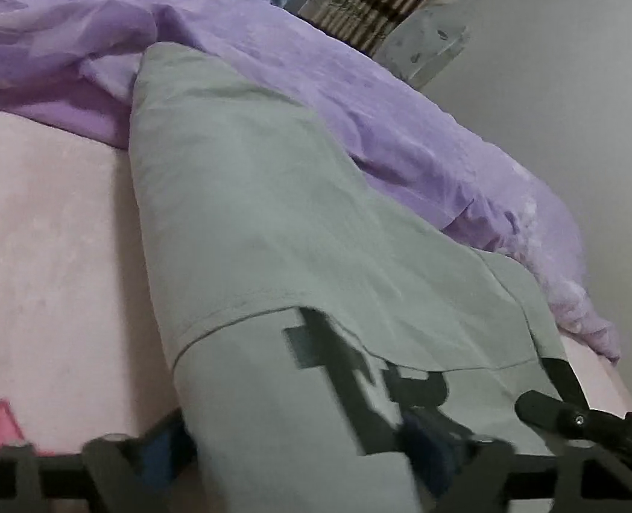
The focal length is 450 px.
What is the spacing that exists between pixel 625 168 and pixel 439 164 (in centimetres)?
138.1

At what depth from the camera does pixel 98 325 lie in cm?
16.2

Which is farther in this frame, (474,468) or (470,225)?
(470,225)

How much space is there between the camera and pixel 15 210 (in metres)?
0.172

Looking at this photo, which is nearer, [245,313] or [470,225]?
[245,313]

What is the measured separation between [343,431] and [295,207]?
104 millimetres

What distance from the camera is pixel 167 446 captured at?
0.107 metres

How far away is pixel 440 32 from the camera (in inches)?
85.38

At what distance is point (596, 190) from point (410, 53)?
1273mm

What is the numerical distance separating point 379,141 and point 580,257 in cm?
74.4

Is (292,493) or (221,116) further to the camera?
(221,116)

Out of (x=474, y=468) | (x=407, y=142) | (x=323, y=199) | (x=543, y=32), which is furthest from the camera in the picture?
(x=543, y=32)

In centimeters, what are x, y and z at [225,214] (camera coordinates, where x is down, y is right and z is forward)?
(-1.6, -3.3, 16.2)

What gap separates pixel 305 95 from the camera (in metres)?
0.401

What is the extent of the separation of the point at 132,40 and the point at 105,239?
15.5 cm

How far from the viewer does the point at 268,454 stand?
105 millimetres

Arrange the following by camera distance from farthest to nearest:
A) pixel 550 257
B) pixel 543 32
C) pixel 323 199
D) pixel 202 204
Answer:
pixel 543 32
pixel 550 257
pixel 323 199
pixel 202 204

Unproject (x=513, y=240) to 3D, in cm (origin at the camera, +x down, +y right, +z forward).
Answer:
(-2.4, 24.0, 51.2)

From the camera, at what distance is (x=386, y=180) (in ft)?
1.422

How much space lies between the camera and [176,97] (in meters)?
0.222

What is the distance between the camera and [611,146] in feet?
4.682

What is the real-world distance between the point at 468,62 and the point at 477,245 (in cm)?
203.4

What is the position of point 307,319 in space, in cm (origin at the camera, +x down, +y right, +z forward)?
(1.8, -0.2, 13.1)
